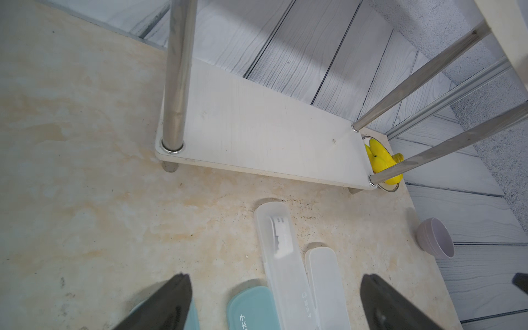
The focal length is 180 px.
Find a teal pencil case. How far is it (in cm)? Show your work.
Position in the image: (251, 309)
Edge pixels: (226, 308), (275, 308)
Span in pixels = 275 - 226 = 49 px
Actual span ≈ 7.6 cm
Distance from the camera = focal length * actual span / span in pixels = 180 * 7.6 / 49 = 27.9 cm
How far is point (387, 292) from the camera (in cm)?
7.6
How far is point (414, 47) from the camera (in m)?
0.49
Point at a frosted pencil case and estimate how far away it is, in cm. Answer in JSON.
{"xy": [285, 272], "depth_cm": 32.6}
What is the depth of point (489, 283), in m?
0.54
